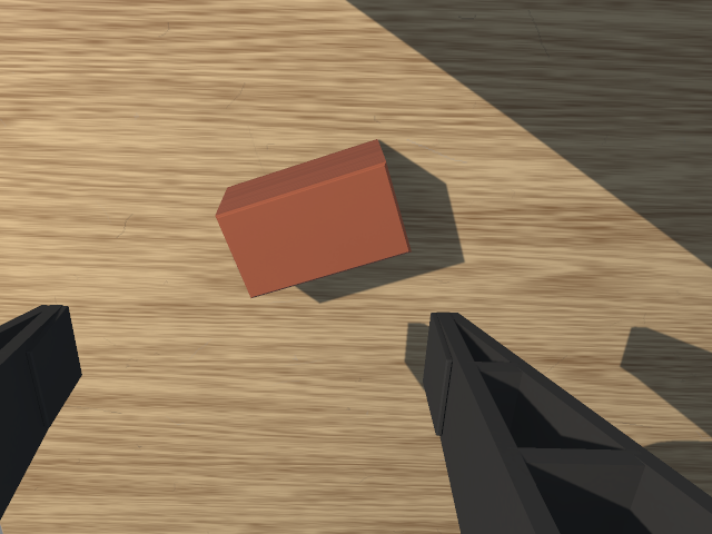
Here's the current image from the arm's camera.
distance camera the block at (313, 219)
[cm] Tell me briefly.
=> Estimated at 18.8 centimetres.
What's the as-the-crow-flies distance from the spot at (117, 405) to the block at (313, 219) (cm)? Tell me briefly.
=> About 14.0 centimetres apart.
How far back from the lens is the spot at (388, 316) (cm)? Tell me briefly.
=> 24.3 centimetres from the camera.
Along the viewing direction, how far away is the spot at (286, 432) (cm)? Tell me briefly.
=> 26.8 centimetres.
